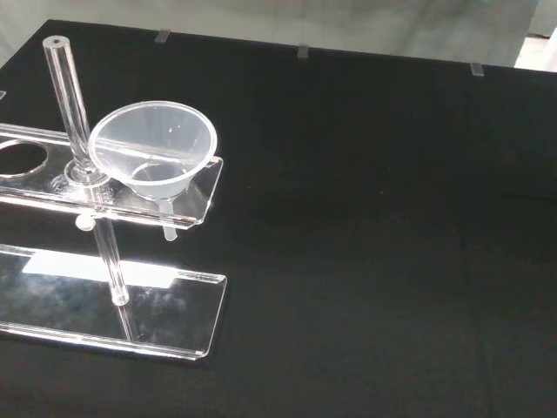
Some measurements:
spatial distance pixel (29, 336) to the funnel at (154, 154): 234 millimetres
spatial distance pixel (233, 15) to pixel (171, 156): 854 millimetres
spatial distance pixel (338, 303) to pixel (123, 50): 577 millimetres
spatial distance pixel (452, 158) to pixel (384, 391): 370 millimetres
